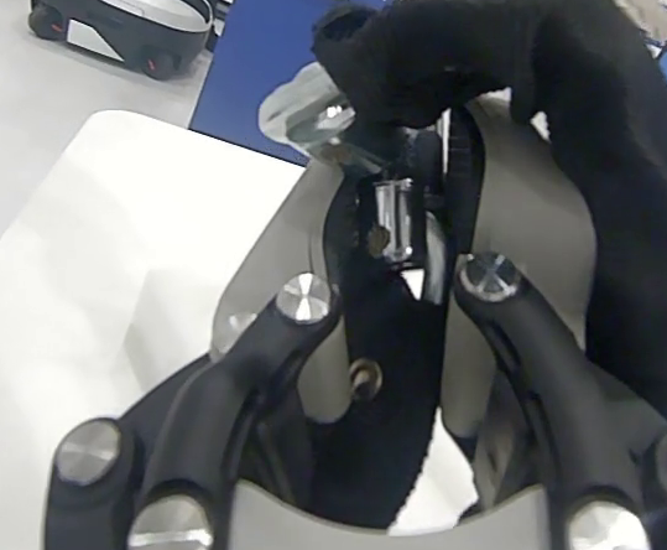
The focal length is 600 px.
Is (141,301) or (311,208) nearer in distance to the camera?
(311,208)

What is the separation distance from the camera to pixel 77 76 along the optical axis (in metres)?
2.33

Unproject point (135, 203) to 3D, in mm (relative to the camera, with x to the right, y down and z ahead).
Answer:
(-179, -65, 563)

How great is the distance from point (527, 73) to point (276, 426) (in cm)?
6.0

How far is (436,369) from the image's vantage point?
110mm

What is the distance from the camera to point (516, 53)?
0.08 metres

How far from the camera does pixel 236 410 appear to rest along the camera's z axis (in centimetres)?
7.8

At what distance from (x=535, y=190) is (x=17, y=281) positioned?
0.42m

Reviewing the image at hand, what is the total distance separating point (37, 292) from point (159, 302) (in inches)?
3.61

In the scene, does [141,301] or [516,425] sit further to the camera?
[141,301]

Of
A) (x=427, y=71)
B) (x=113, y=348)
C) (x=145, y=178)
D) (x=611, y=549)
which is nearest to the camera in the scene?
(x=611, y=549)

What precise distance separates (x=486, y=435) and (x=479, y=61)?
0.05 m

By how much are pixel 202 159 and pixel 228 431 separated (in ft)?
2.11

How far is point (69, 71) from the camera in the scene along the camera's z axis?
2.34m

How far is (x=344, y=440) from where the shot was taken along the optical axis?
0.11m

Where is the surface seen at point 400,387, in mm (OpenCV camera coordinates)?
(13, 19, 109)

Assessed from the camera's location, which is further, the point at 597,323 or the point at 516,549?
the point at 597,323

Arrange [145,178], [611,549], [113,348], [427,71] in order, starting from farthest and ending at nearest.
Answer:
[145,178]
[113,348]
[427,71]
[611,549]

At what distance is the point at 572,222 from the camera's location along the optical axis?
8.9 cm

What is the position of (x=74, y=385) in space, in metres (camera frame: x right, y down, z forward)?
(-0.154, 0.067, 0.389)

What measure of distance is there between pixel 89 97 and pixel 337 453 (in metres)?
2.44

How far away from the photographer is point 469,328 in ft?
0.29

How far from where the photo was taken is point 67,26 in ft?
7.97
